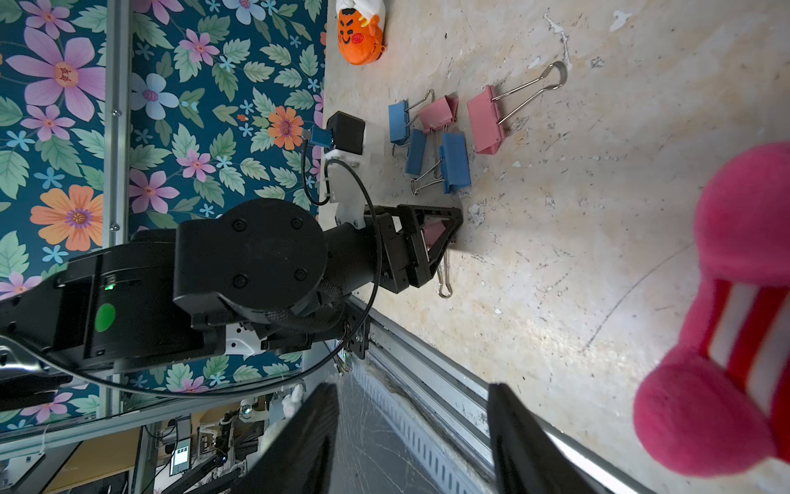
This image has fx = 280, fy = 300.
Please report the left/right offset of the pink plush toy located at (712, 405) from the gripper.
right 11 cm

